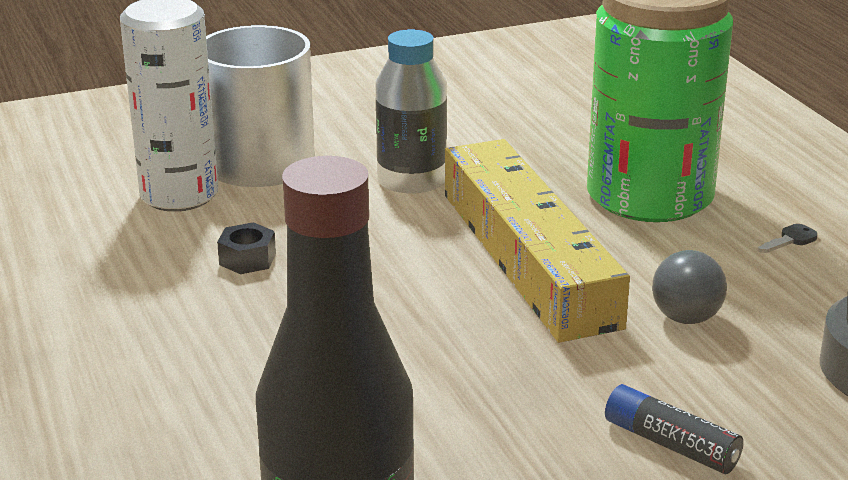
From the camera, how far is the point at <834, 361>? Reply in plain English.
The depth is 78.8cm.
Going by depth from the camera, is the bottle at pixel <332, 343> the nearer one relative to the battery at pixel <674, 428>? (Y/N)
Y
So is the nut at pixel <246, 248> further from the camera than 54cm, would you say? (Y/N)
Y
